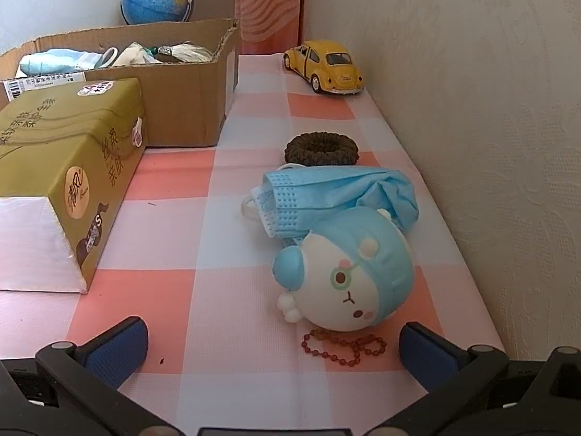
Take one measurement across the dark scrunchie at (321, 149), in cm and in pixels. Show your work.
True size ~ 4.6 cm
Edge pixels: (284, 150), (358, 148)
Size in pixels = sqrt((358 - 284)**2 + (150 - 148)**2) = 74 px
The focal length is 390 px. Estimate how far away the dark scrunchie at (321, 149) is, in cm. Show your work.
Depth = focal length * true size / size in pixels = 390 * 4.6 / 74 = 24.2 cm
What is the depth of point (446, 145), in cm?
22.2
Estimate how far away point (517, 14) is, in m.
0.136
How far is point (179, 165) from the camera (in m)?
0.251
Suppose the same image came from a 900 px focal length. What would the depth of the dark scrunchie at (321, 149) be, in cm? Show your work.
Depth = focal length * true size / size in pixels = 900 * 4.6 / 74 = 55.9 cm
